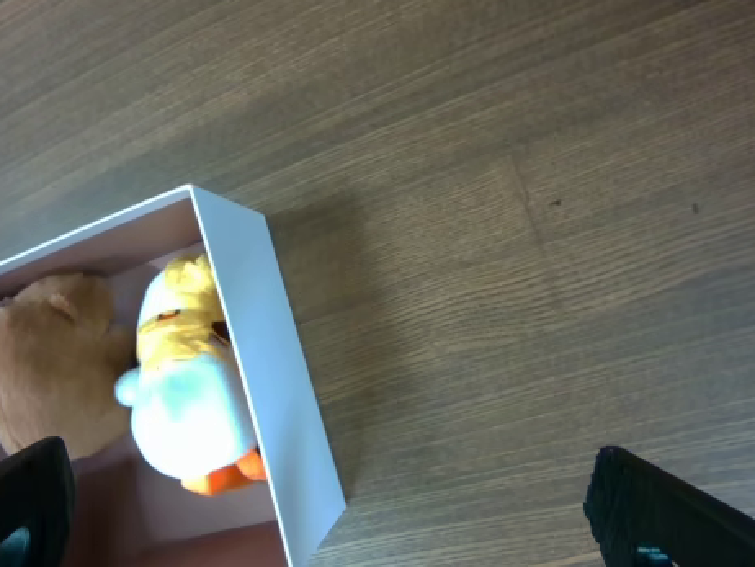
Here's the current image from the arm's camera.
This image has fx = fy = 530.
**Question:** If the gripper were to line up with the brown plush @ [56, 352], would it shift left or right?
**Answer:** left

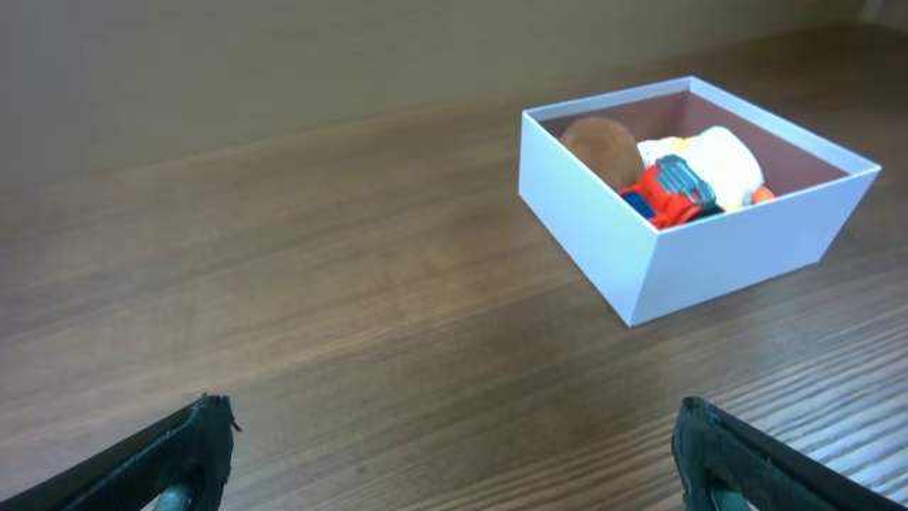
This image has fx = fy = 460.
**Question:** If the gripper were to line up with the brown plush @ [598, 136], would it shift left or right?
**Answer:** right

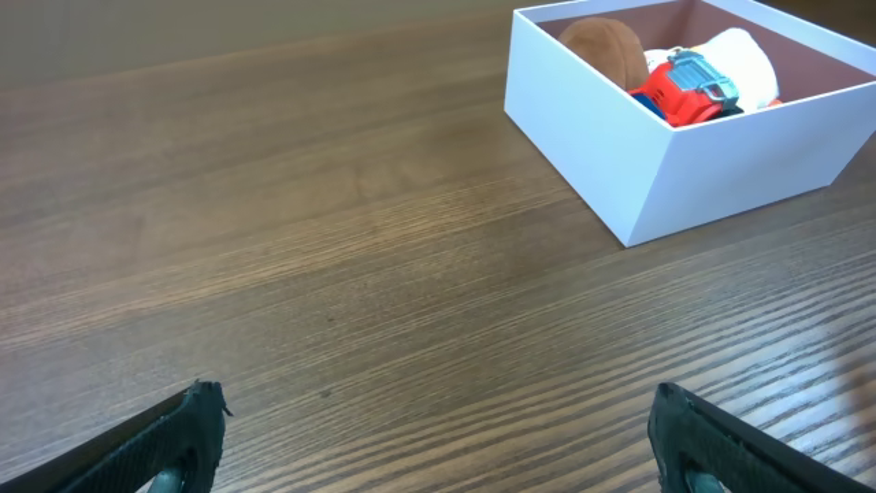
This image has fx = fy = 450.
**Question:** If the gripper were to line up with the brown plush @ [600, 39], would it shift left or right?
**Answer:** right

